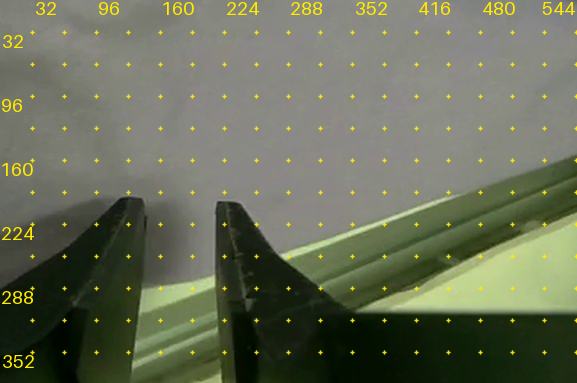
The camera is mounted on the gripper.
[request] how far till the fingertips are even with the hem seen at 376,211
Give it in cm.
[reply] 4.5
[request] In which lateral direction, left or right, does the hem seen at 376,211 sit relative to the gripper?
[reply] right
